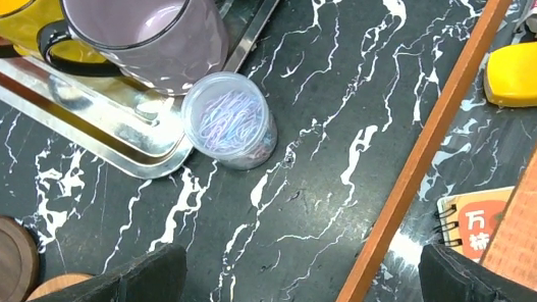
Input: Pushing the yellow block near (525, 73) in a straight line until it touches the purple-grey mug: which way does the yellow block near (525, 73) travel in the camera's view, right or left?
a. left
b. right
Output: a. left
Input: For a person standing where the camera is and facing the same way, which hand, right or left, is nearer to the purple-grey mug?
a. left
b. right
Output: a. left
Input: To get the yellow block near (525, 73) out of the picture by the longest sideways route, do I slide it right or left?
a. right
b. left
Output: b. left
